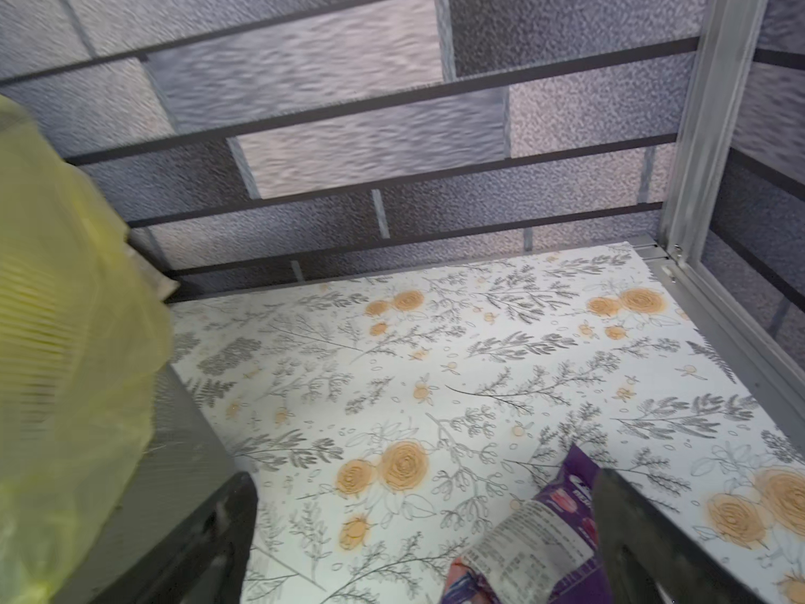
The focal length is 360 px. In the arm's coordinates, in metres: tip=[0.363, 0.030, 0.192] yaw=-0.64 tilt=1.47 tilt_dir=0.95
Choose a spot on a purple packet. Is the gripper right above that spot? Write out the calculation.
Purple packet: at (528, 535)
Going straight down, the gripper lands: below the image
Gap right in the image ≈ 0.034 m
Gap up in the image ≈ 0.048 m
Image right, in the arm's axes = (cos(yaw), sin(yaw)) = (cos(-0.64), sin(-0.64)) = (0.802, -0.597)
Image up, in the arm's axes = (-sin(yaw), cos(yaw)) = (0.597, 0.802)
Move = gap right × image right + gap up × image up = 0.034 × (0.802, -0.597) + 0.048 × (0.597, 0.802) = (0.056, 0.018) m
Goal = tip + move = (0.363, 0.030) + (0.056, 0.018) = (0.419, 0.048) m
Length of the move = √(0.056² + 0.018²) = 0.059 m
Lined up (within 0.02 m)? 0.059 ≥ 0.02, so no
